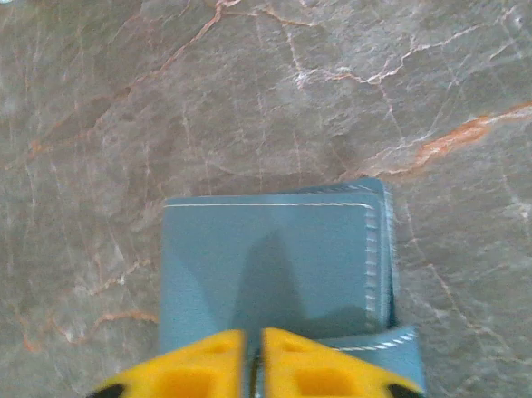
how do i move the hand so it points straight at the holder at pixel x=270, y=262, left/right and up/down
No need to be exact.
right 4 millimeters and up 16 millimeters
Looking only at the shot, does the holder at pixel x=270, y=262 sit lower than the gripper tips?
no
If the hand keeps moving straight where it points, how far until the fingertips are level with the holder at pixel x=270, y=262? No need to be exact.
15 millimeters
